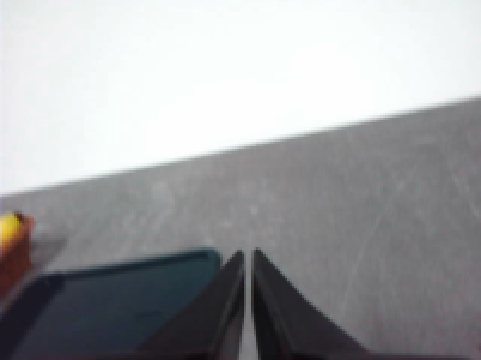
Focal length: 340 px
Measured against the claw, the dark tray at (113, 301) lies left.
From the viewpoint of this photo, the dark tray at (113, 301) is 39.2 cm away.
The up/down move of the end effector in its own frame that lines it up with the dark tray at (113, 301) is 20.1 cm down.
